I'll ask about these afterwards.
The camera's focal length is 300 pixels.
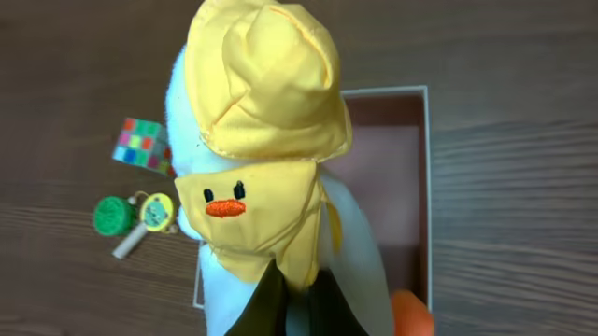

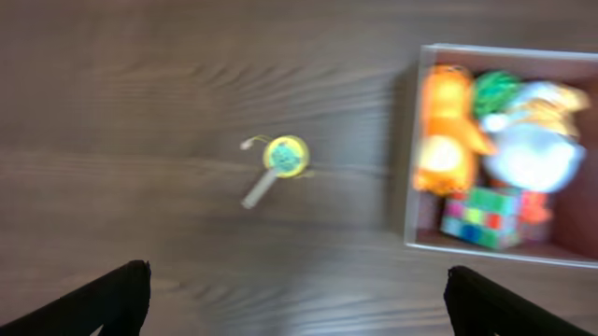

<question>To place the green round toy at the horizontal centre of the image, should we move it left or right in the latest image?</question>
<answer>left</answer>
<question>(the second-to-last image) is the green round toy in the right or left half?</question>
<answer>left</answer>
